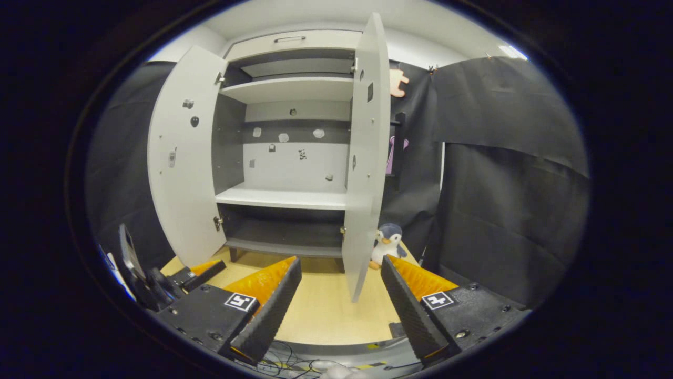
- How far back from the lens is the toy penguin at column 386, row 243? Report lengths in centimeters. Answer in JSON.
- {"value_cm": 61.8}
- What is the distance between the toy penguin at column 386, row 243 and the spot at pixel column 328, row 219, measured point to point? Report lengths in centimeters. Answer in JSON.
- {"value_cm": 32.3}
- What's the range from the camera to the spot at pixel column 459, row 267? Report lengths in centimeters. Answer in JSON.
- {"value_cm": 72.0}
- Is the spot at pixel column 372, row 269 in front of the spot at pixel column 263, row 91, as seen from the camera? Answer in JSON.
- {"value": false}
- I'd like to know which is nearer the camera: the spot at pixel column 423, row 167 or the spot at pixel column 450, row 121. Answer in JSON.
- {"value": "spot at pixel column 450, row 121"}
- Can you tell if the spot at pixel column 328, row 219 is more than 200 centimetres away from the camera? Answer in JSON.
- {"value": false}
